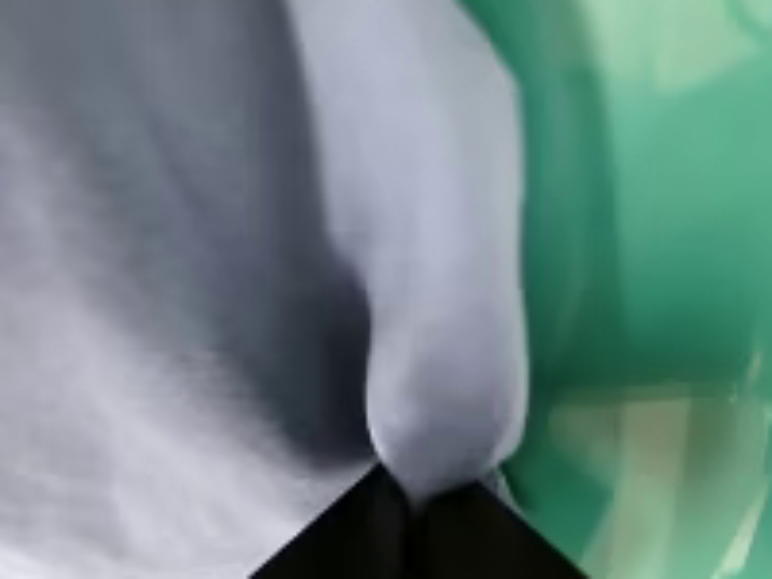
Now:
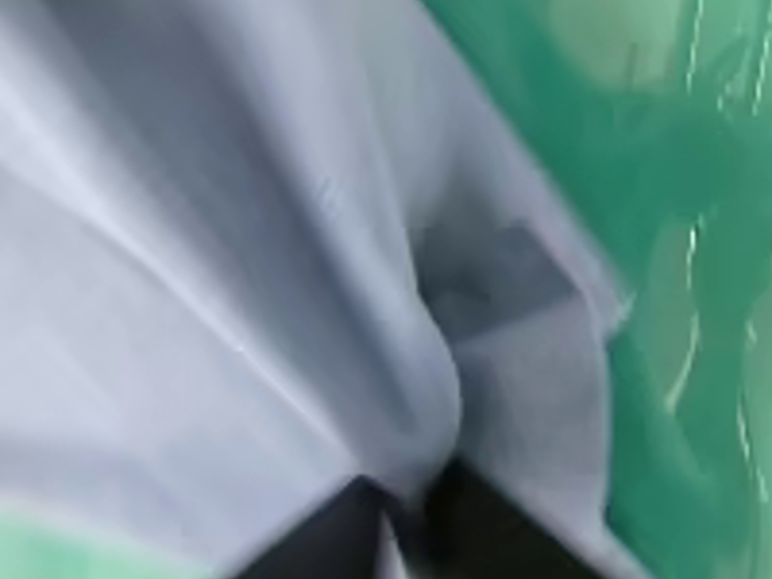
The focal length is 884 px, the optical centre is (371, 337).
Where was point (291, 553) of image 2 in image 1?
on the gripper
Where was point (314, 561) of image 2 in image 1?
on the gripper
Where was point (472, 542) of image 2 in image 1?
on the gripper
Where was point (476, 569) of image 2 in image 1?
on the gripper
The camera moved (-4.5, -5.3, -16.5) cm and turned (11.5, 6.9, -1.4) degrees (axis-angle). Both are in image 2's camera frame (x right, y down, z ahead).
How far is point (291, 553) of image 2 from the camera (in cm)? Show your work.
In image 1: it moves with the camera, so can't triangulate
Estimated depth ≈ 12.0 cm
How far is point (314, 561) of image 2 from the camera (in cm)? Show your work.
In image 1: it moves with the camera, so can't triangulate
Estimated depth ≈ 11.7 cm
